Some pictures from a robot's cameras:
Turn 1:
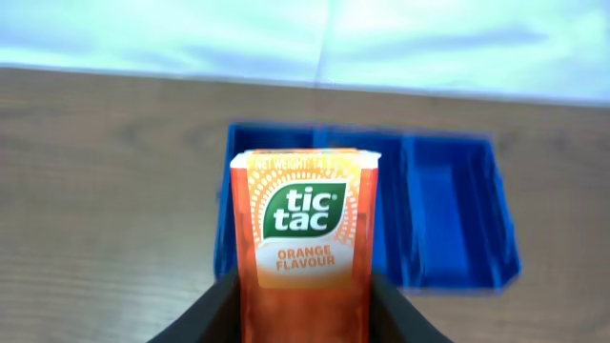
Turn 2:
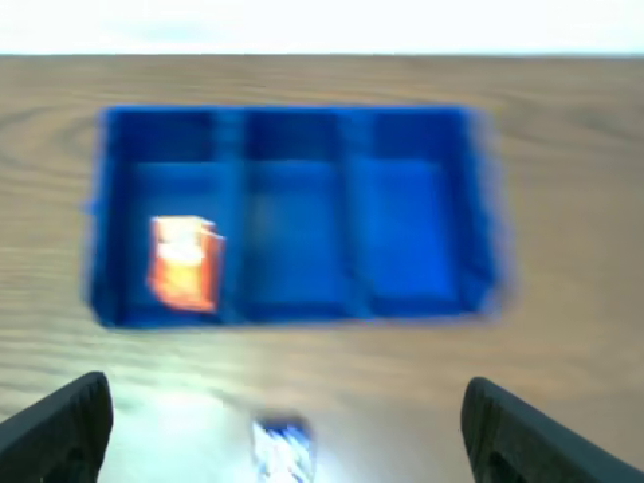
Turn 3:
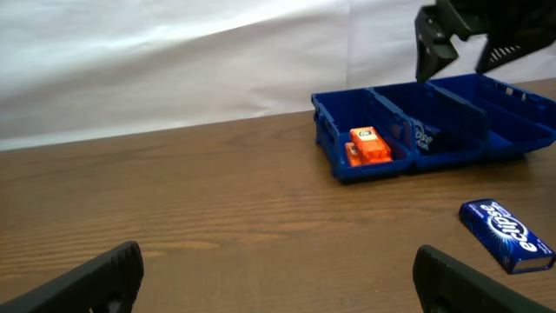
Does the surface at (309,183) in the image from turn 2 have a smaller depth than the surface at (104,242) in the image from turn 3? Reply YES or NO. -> NO
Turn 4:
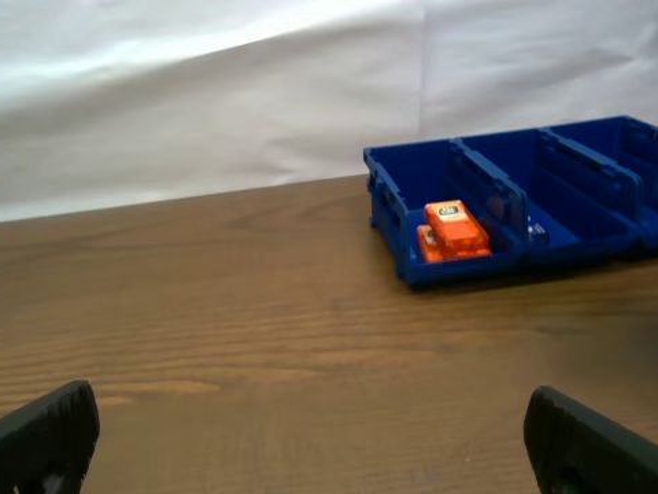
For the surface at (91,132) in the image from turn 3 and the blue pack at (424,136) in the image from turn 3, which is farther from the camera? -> surface at (91,132) in the image from turn 3
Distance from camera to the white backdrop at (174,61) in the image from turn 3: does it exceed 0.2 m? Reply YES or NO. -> YES
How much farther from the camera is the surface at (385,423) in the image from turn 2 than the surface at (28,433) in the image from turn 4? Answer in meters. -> 0.290
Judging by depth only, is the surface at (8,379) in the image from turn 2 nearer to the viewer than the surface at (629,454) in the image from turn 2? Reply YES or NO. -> YES
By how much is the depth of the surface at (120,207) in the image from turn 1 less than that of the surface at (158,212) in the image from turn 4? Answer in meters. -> 0.207
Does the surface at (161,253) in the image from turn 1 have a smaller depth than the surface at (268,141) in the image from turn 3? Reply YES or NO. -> YES
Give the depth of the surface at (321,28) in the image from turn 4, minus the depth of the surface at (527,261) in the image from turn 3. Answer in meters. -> 0.272
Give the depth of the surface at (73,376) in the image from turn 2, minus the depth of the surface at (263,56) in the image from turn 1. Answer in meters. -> -0.065
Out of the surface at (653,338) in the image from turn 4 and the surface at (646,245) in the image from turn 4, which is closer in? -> surface at (653,338) in the image from turn 4
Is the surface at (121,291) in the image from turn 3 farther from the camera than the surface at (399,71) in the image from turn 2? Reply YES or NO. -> NO
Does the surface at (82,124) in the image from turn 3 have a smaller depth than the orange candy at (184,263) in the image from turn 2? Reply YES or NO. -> NO
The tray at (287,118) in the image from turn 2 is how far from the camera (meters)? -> 0.361
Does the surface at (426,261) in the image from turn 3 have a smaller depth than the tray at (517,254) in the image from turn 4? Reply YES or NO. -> YES
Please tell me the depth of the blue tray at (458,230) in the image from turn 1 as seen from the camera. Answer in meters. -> 0.388
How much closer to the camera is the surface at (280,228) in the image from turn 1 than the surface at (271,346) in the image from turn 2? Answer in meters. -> 0.291
